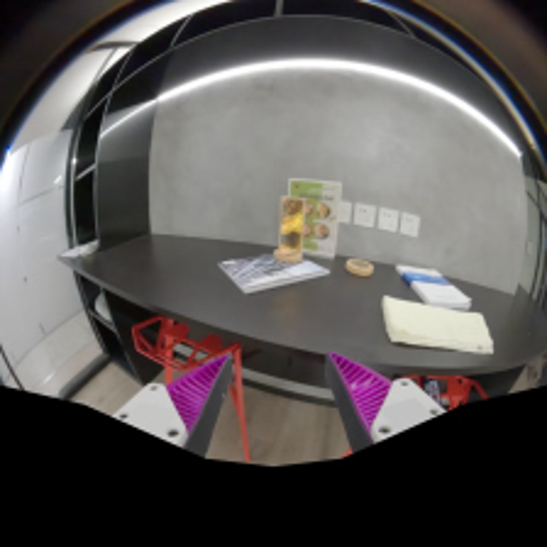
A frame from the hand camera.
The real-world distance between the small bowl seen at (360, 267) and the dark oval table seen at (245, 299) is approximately 45.3 cm.
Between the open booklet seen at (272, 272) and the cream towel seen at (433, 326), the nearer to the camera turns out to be the cream towel.
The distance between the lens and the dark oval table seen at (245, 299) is 52.8 cm.
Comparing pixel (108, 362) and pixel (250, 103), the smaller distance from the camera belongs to pixel (250, 103).
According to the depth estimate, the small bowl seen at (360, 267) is 74.4 cm from the camera.
